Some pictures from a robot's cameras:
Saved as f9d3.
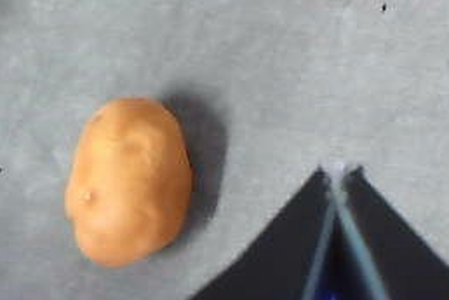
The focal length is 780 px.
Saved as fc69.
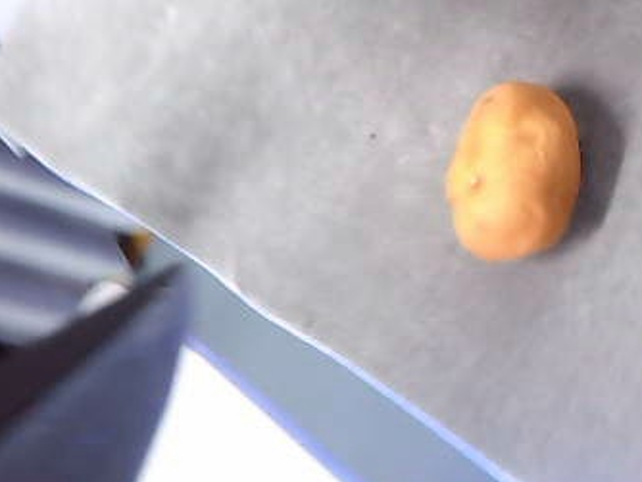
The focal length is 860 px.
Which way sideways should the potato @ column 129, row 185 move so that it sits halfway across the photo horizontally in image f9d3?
Right
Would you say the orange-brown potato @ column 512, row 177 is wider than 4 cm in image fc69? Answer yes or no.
Yes
